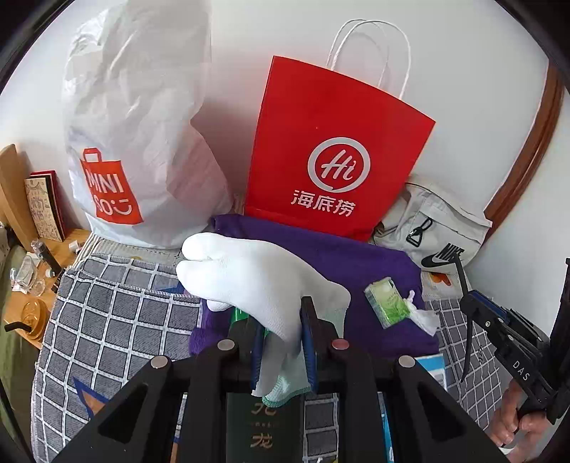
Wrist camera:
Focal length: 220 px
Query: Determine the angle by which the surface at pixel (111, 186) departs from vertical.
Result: 3 degrees
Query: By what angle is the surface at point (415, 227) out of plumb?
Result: 20 degrees
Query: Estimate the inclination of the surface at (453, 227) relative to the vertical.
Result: 29 degrees
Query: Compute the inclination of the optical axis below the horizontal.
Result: 44 degrees
